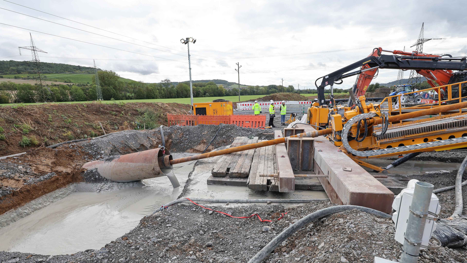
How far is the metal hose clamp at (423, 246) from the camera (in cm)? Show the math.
Endpoints: (406, 241), (440, 241)
True size ≈ 18.9 cm
Size in the image = 440 - 406 = 34 px
Focal length ≈ 220 px
Depth = focal length · true size / size in the image = 220 · 18.9 / 34 = 122.3 cm
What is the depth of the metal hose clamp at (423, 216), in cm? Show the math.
Endpoints: (409, 211), (438, 217)
True size ≈ 15.2 cm
Size in the image = √((438 - 409)² + (217 - 211)²) = 30 px
Depth = focal length · true size / size in the image = 220 · 15.2 / 30 = 111.5 cm
